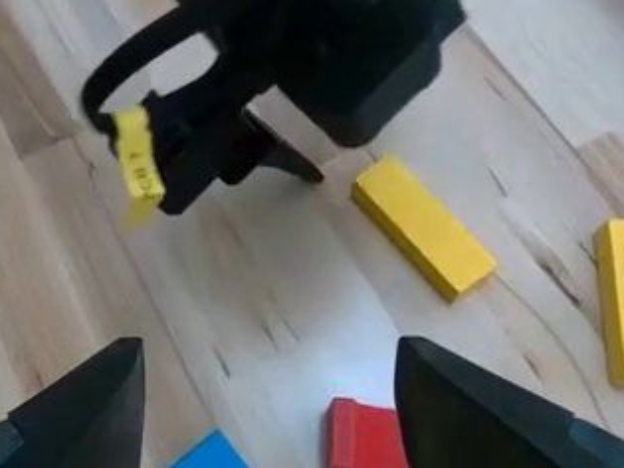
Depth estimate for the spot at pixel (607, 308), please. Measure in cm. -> 32.2 centimeters
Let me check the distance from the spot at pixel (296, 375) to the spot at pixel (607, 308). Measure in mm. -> 147 millimeters
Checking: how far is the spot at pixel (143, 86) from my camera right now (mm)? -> 365 millimeters
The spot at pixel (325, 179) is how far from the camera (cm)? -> 34.7 centimeters
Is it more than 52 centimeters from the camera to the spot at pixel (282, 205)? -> No
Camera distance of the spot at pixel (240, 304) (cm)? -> 31.7 centimeters
